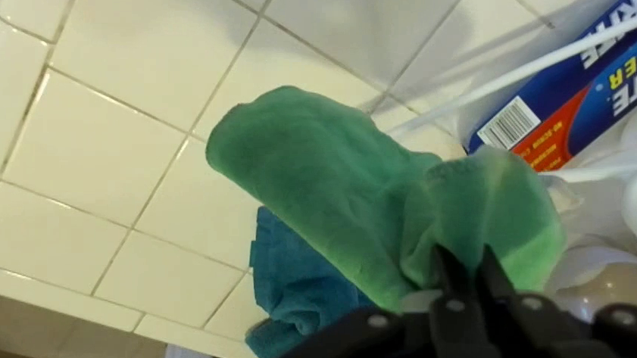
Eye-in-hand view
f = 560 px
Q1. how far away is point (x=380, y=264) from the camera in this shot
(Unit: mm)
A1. Point (x=380, y=264) is at a depth of 166 millimeters.

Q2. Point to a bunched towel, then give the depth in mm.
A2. (x=324, y=172), 181 millimeters

